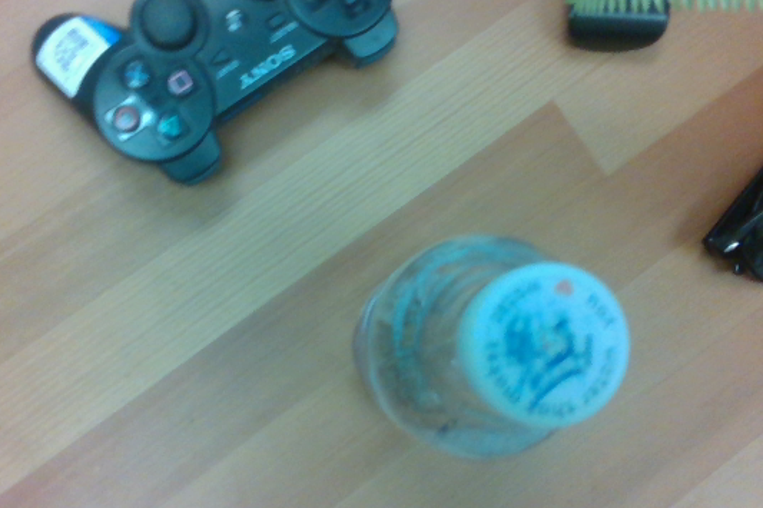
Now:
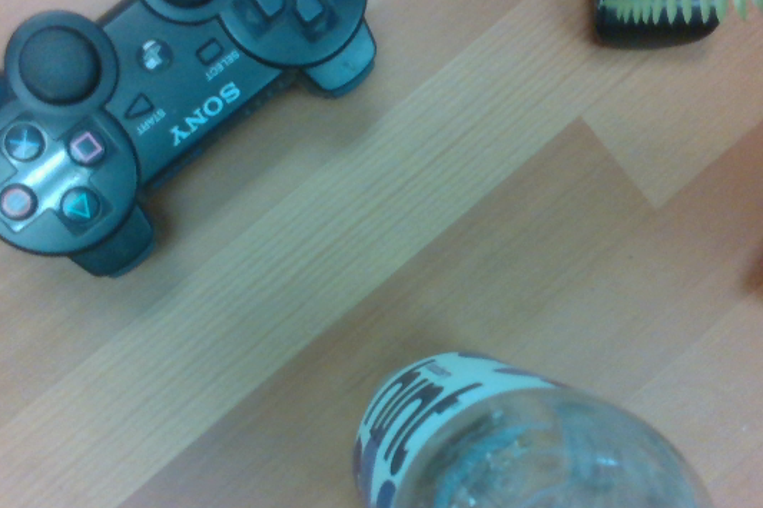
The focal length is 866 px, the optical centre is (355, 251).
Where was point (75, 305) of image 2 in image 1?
[152, 213]
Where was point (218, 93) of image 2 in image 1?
[278, 52]
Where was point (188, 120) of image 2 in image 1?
[254, 71]
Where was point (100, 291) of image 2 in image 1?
[174, 204]
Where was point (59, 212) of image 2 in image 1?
[155, 129]
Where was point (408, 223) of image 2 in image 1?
[414, 172]
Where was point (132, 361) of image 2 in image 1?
[193, 260]
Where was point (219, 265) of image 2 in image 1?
[265, 192]
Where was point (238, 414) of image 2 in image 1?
[271, 308]
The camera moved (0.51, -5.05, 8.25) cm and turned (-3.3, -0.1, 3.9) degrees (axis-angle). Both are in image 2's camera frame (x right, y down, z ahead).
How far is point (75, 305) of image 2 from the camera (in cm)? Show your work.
Same point in image 1: (152, 213)
Lens distortion: small
Corrected for the turn = (152, 213) rotated by (3.3, 0.1, -3.9) degrees = (149, 177)
Shift in y = 177 - 305 = -128 px
Pixels from centre = 177 - 251 = -74 px
Depth = (focal length * move down - pixels from centre * move ahead) / shift = (866 * (-5.05) - (-74) * 8.25) / (-128) = (-4373.3 - (-610.5)) / (-128) = -3762.8 / (-128) = 29.4 cm
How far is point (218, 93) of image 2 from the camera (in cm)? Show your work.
Same point in image 1: (278, 52)
Lens distortion: small
Corrected for the turn = (278, 52) rotated by (3.3, 0.1, -3.9) degrees = (263, 5)
Shift in y = 5 - 93 = -88 px
Pixels from centre = 5 - 251 = -246 px
Depth = (focal length * move down - pixels from centre * move ahead) / shift = (866 * (-5.05) - (-246) * 8.25) / (-88) = (-4373.3 - (-2029.5)) / (-88) = -2343.8 / (-88) = 26.6 cm
